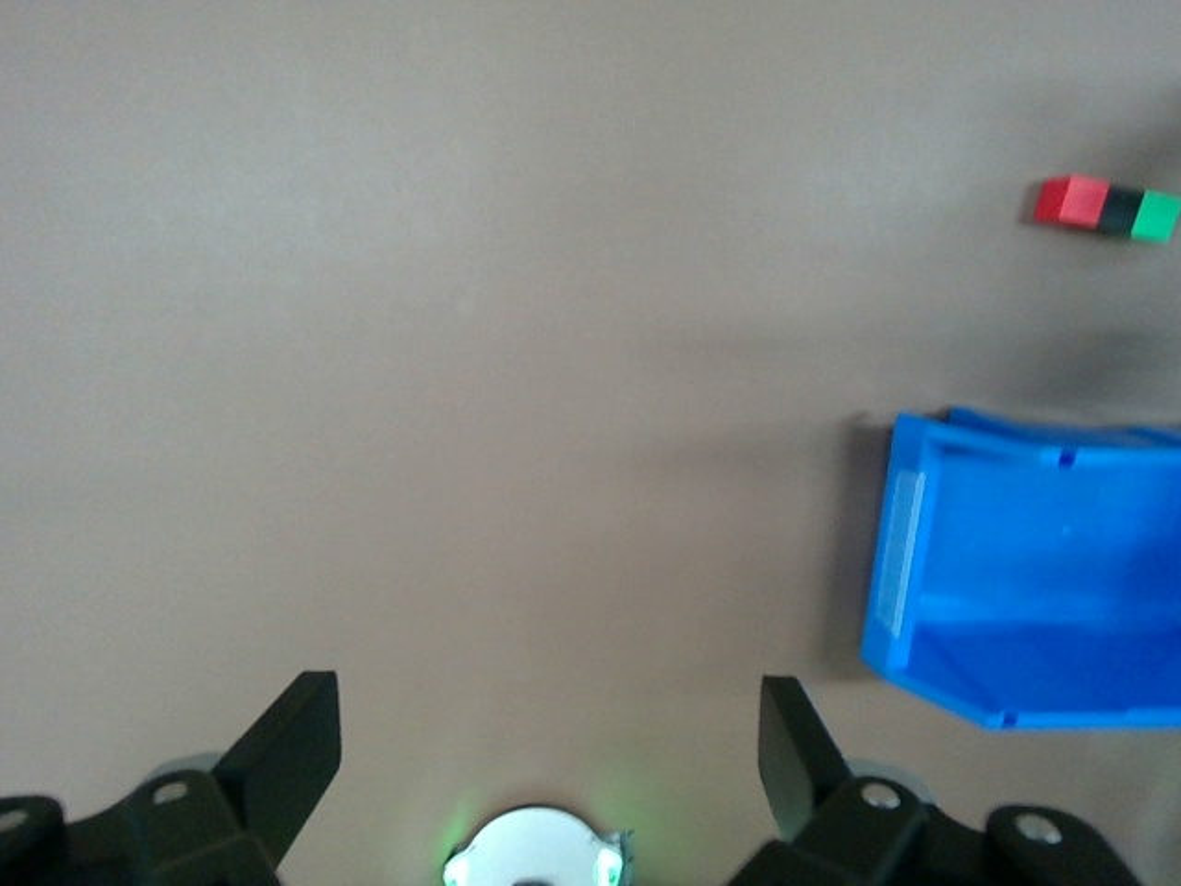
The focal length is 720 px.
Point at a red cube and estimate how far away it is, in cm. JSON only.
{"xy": [1073, 198], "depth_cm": 57.6}
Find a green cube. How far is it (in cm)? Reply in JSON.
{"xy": [1154, 231], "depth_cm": 58.5}
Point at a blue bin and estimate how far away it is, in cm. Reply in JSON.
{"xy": [1026, 589], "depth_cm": 71.4}
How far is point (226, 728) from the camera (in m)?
0.705
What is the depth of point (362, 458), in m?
0.644
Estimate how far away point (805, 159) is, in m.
0.601
